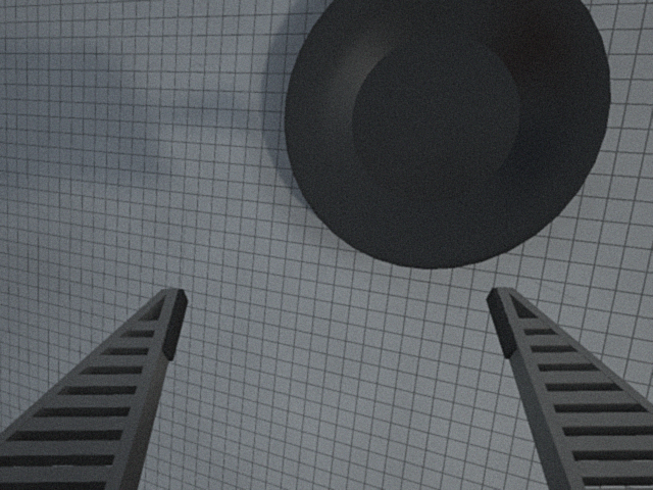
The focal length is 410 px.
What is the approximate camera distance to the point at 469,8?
197 millimetres

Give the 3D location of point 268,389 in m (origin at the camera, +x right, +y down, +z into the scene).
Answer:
(-0.037, 0.093, 0.265)

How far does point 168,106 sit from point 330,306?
0.164 meters

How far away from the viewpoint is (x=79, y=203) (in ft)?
0.980

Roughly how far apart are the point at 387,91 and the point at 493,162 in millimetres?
66

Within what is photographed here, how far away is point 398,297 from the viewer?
9.14 inches

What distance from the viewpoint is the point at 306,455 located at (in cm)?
26.2

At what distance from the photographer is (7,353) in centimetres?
34.0

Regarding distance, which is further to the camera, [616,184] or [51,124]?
[51,124]

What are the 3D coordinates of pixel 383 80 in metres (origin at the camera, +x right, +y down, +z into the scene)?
(0.030, -0.087, 0.218)

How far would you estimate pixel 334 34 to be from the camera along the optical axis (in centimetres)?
21.1

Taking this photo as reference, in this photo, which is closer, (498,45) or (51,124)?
(498,45)

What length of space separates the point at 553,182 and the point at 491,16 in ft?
0.272

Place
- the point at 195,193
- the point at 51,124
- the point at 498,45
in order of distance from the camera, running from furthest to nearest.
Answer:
1. the point at 51,124
2. the point at 195,193
3. the point at 498,45

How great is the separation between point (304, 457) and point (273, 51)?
9.80 inches

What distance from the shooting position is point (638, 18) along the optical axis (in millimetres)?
184

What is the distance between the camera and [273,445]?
0.881 ft
